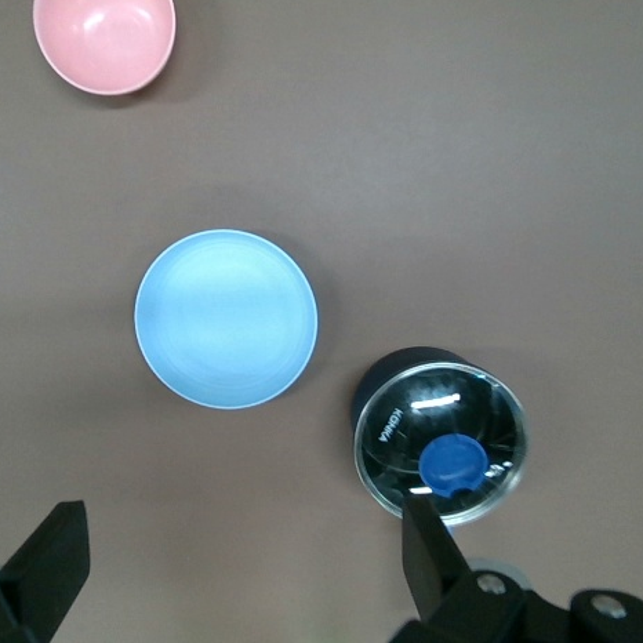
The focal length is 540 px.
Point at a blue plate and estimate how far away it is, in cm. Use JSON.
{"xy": [226, 308], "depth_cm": 60.3}
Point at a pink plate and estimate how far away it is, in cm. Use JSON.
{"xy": [104, 32], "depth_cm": 55.5}
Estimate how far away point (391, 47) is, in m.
0.552
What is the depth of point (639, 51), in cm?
54.3
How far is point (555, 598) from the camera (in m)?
0.647
